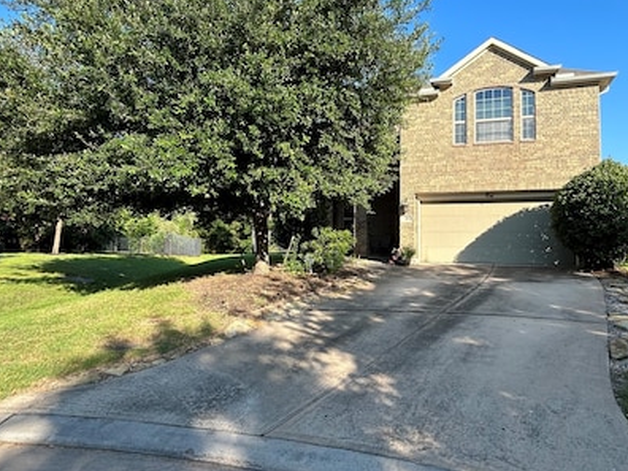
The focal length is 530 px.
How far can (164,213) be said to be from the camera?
10646 millimetres

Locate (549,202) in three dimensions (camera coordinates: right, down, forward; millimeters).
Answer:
(7018, -992, 15016)

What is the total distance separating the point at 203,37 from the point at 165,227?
20.4 meters

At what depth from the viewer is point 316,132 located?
30.9 ft

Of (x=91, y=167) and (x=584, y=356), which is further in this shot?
(x=91, y=167)

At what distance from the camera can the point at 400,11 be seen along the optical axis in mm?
9339

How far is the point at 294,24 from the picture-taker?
848cm

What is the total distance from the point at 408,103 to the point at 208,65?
14.2 ft

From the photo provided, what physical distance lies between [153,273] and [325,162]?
8.50m

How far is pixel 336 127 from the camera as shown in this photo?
364 inches

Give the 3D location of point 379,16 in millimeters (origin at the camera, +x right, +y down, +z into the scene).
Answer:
(1160, -3821, 8986)

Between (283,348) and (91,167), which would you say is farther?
(91,167)

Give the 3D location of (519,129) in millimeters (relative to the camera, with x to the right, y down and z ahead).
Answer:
(6192, -3201, 15211)

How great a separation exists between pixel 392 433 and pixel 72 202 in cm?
737

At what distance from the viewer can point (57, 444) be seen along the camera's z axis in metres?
4.89

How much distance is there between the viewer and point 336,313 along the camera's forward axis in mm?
8769

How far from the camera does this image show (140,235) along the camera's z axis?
27.2 metres

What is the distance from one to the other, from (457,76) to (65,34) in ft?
37.0

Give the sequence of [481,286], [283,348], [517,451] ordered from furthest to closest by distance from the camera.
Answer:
[481,286]
[283,348]
[517,451]

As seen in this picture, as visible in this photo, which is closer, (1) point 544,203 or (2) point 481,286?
(2) point 481,286

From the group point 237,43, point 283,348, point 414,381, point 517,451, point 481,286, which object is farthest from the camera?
point 481,286

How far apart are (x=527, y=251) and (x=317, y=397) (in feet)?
38.3

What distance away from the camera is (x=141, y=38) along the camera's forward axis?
8.40 m
